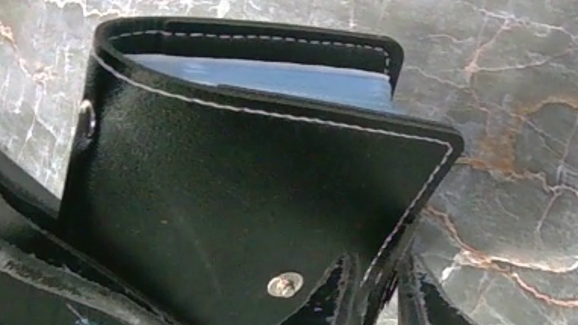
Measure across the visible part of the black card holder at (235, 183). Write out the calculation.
Actual size ≈ 7.5 cm
Opposite edges: (73, 155), (413, 223)
Apparent size = √((413 - 73)² + (223 - 155)²) = 347 px
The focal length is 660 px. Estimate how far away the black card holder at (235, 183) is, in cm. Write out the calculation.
Distance = focal length × actual size / apparent size = 660 × 7.5 / 347 = 14.3 cm
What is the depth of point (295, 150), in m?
0.13
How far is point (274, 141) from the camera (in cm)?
12.6
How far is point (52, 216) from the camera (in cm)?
12.7
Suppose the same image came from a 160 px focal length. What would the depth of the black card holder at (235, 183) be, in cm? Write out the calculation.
Distance = focal length × actual size / apparent size = 160 × 7.5 / 347 = 3.5 cm
